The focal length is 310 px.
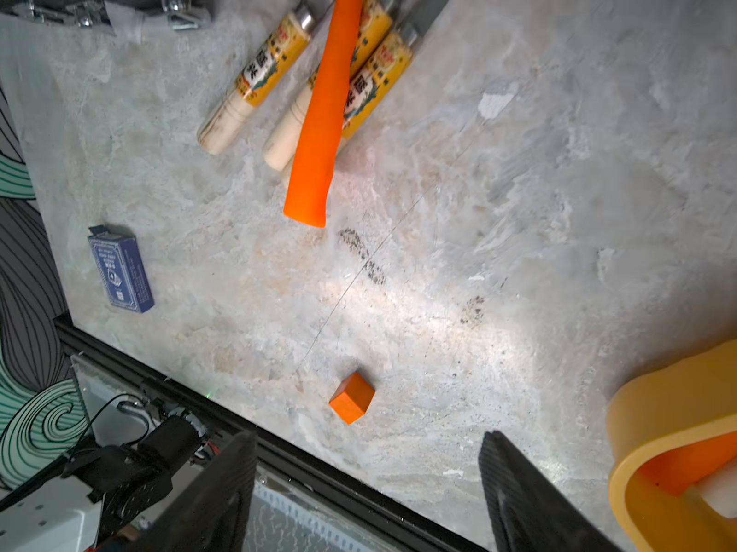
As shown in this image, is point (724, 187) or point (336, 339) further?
point (336, 339)

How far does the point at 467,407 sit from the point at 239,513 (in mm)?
243

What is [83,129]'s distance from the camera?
34.3cm

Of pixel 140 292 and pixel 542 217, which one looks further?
pixel 140 292

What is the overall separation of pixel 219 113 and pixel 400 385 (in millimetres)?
276

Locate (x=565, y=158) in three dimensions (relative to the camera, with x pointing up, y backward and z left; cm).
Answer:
(6.8, -19.6, -12.3)

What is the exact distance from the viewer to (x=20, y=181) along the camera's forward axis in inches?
17.18

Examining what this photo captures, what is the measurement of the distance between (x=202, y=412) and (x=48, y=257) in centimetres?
35.4

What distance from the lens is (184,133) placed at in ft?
0.965

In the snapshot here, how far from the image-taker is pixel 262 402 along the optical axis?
39.7cm

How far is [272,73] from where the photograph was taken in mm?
226

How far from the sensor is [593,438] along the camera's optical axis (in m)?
0.254

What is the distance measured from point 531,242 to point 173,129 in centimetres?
33.4

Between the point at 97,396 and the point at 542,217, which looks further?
the point at 97,396

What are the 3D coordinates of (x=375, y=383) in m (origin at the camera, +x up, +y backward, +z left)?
(-0.102, -0.317, -0.007)

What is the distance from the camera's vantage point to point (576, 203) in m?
0.202

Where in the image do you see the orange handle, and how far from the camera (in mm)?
(323, 120), 199 mm

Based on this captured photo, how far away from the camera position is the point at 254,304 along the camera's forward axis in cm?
34.1
